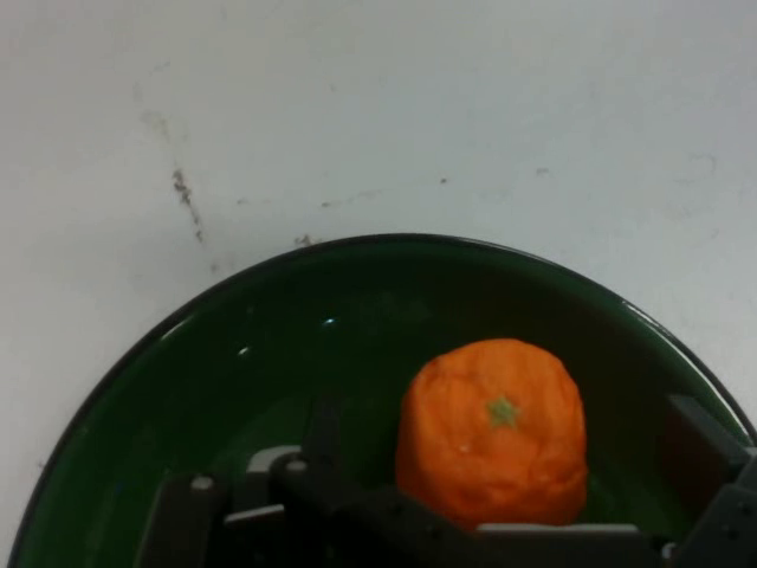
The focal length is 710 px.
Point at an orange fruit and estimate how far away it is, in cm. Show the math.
Position in the image: (495, 431)
Edges: (397, 436), (585, 431)
Size in pixels = √((585 − 397)² + (436 − 431)²) = 188 px
True size ≈ 5.2 cm
Distance = focal length × true size / size in pixels = 710 × 5.2 / 188 = 19.6 cm
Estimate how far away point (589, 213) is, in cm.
27.6
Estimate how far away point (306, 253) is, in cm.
24.2
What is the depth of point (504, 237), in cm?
27.5
